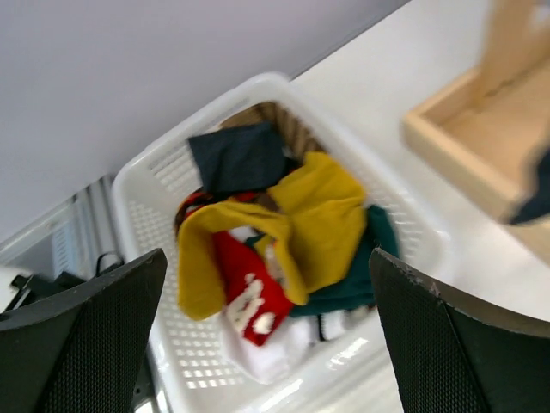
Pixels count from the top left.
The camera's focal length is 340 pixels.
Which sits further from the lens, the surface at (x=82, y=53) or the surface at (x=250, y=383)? The surface at (x=82, y=53), by depth.
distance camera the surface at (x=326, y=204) Approximately 0.335 metres.
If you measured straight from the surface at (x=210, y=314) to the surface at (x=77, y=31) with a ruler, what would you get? About 0.425 metres, straight-line.
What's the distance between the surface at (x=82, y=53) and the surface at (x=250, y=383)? I'd say 0.494 metres.
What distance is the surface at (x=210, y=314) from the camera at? Roughly 0.359 metres from the viewpoint.
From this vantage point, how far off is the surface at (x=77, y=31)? It's 0.460 metres away.
